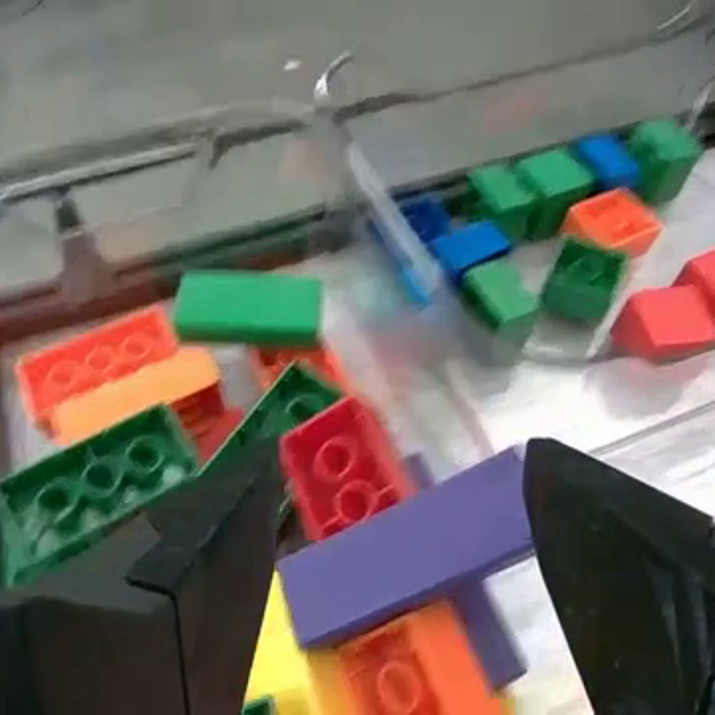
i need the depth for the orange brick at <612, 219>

approx. 12.6 inches

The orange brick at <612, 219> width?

approx. 1.6 inches

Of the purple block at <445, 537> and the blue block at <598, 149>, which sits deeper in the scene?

the blue block

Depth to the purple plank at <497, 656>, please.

approx. 7.3 inches

